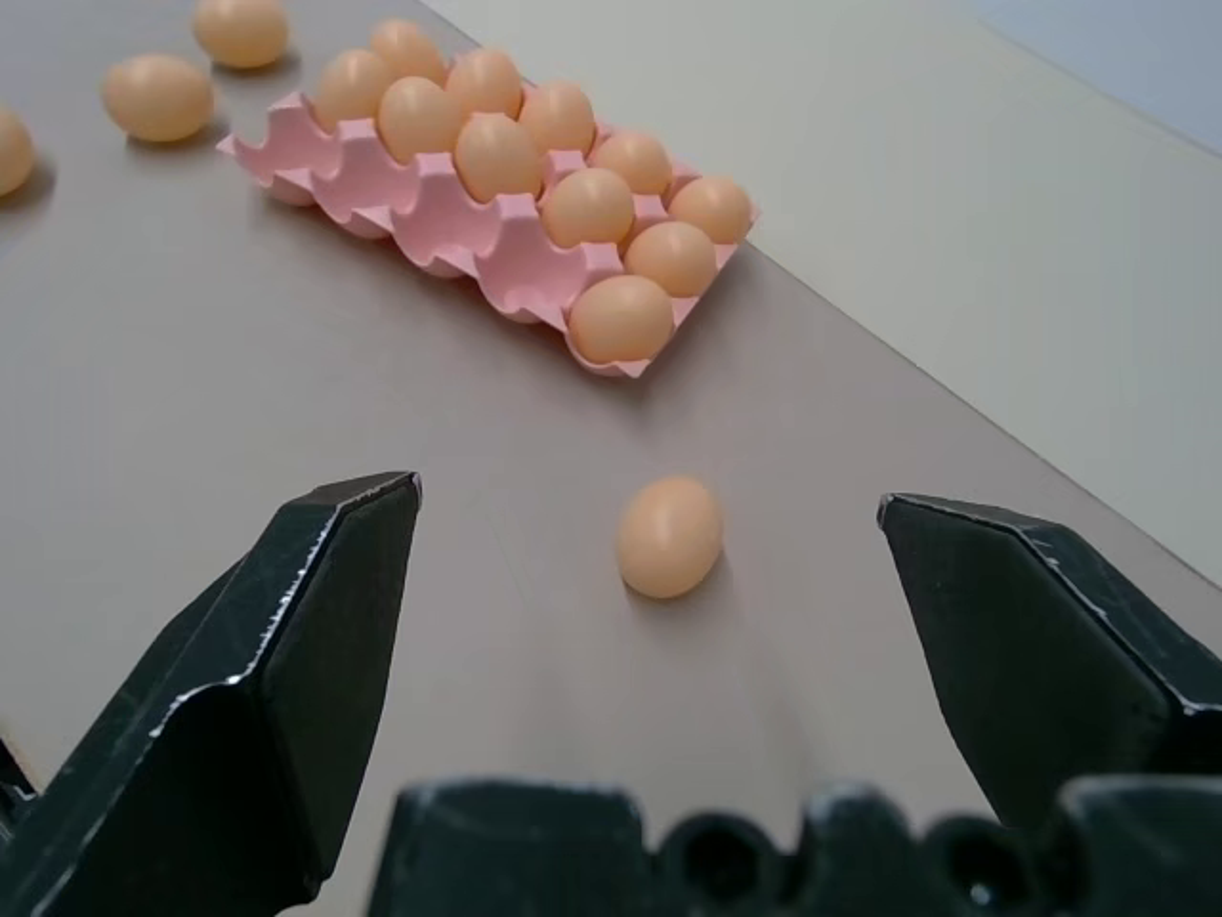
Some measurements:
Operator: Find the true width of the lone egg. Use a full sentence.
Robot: The width of the lone egg is 0.036 m.
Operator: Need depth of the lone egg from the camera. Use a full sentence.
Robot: The camera sees the lone egg at a depth of 0.257 m.
